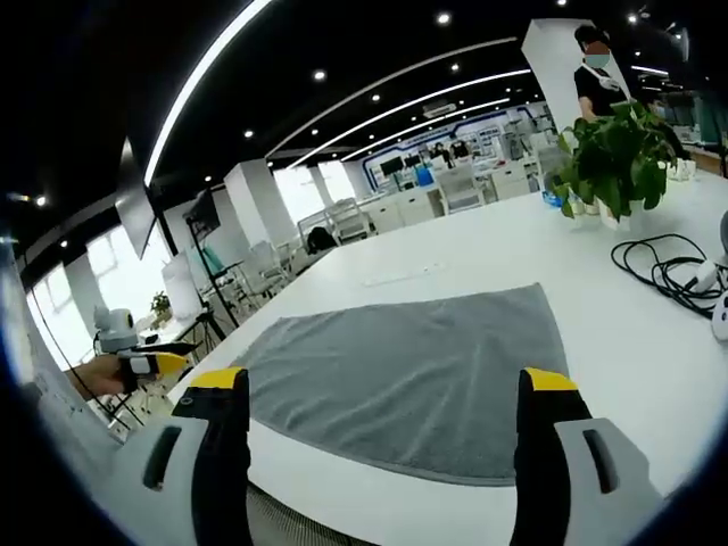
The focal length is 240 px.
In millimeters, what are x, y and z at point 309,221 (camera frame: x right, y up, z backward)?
(-948, 629, -3272)

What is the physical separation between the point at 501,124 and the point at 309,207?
5.540 meters

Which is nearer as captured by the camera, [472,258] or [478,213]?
[472,258]

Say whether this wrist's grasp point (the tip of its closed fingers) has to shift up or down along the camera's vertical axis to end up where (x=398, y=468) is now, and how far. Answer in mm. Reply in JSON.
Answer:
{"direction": "down", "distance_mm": 158}

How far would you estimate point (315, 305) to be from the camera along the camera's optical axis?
711mm

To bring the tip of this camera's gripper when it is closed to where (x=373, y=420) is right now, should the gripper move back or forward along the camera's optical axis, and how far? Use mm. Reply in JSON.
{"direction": "forward", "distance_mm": 136}

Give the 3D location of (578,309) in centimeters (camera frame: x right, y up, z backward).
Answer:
(30.6, -6.7, -26.9)

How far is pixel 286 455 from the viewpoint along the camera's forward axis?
23.5 centimetres

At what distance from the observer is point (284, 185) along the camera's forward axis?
5.195 meters

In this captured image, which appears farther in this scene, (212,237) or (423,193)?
(212,237)

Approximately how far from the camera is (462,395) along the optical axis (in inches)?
9.88

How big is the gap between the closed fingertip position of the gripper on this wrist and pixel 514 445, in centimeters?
17.6

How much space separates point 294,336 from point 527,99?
7493 millimetres

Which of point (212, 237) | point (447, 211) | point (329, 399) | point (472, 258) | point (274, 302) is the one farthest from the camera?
point (212, 237)

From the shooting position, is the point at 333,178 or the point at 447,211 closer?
the point at 447,211

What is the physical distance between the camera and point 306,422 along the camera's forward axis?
289 millimetres

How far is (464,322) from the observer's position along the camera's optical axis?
0.380 metres

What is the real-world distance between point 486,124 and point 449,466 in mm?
7016

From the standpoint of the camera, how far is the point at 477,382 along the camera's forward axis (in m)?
0.259

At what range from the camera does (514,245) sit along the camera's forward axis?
0.555 metres

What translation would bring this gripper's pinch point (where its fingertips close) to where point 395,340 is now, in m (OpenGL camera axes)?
(0.020, -0.076, -0.283)

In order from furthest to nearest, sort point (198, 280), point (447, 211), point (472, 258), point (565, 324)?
1. point (198, 280)
2. point (447, 211)
3. point (472, 258)
4. point (565, 324)

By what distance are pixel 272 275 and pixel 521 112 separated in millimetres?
7153

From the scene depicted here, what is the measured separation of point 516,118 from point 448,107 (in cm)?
196.1

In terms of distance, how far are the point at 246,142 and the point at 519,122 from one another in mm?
6469

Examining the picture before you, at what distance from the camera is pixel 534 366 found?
0.235 meters

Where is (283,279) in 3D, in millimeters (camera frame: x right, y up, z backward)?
(-1361, -194, -3330)
